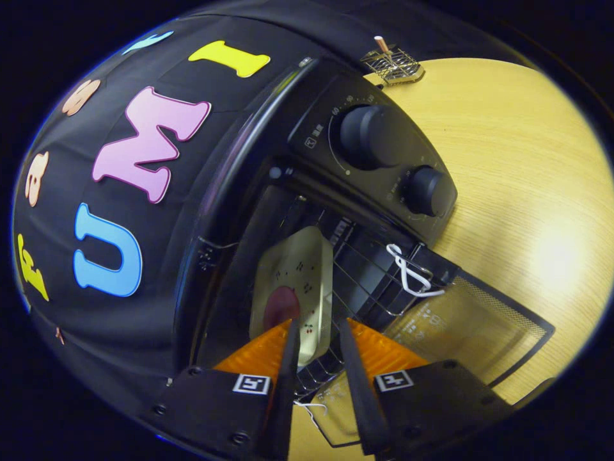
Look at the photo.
Looking at this photo, what's the depth of point column 160, row 342, in cm? 55.2 cm
Looking at this photo, what's the depth of point column 371, row 115, in cm? 7.3 cm
Looking at this photo, what's the depth of point column 156, row 238, in cm? 51.0 cm
Looking at this photo, what's the depth of point column 410, row 344, in cm? 15.8 cm
Looking at this photo, what's the depth of point column 211, row 374, in cm? 5.9 cm
Looking at this photo, what's the depth of point column 360, row 372, in cm? 6.9 cm
I'd like the distance from the camera to point column 222, row 211. In cm, please. 7.6 cm
